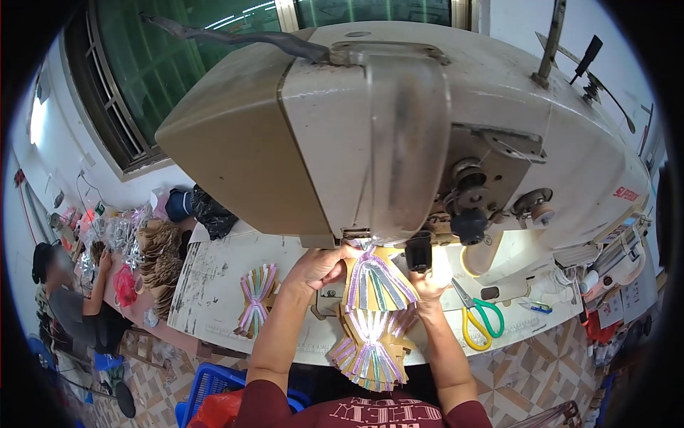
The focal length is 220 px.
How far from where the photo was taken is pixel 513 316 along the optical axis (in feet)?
1.098

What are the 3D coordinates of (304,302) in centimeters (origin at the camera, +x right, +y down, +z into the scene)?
(-5.3, 12.9, 31.0)

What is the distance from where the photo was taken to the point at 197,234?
1.898 feet

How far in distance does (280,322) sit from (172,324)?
410 millimetres

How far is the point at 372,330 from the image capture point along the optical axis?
0.357 m

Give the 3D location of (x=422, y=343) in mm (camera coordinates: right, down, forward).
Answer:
(162, 248, 356)

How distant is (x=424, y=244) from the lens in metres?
0.154

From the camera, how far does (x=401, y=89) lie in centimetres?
6.1

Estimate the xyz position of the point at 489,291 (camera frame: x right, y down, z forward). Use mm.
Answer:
(338, 167, 386)

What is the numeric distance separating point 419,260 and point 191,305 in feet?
1.898

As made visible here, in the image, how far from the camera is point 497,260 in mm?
322

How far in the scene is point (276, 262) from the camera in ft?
1.642

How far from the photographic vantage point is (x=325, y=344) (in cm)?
38.0

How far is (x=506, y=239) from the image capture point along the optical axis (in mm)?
297

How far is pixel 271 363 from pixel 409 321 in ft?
0.877
